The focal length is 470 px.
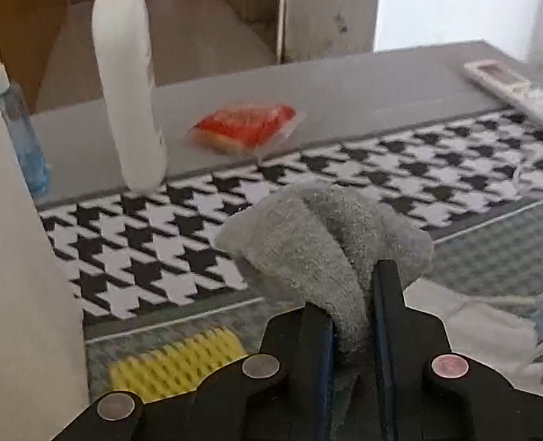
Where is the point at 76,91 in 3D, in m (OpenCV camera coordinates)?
(-0.976, -0.589, 2.107)

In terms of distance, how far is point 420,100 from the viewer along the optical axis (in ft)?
1.45

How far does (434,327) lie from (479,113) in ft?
1.29

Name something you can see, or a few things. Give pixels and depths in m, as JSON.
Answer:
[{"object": "grey sock", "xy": [325, 240], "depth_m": 0.108}]

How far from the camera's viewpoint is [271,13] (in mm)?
2640

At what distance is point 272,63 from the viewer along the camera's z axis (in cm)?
225.8

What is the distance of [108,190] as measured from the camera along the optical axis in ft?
1.15

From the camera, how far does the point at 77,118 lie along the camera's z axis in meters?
0.43

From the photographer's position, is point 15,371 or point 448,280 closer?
point 15,371

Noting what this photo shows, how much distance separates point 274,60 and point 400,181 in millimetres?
2079

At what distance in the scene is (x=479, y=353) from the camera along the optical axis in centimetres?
22.4

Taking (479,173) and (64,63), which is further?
(64,63)

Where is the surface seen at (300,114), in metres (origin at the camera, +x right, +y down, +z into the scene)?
(0.024, -0.090, 0.394)

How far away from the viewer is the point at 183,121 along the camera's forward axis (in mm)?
420

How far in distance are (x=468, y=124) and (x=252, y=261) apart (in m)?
0.36

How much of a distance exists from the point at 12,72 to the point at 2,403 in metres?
1.93

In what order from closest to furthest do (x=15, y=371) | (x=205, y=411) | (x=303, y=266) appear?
(x=205, y=411) < (x=303, y=266) < (x=15, y=371)

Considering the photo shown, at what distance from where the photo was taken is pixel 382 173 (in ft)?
1.17
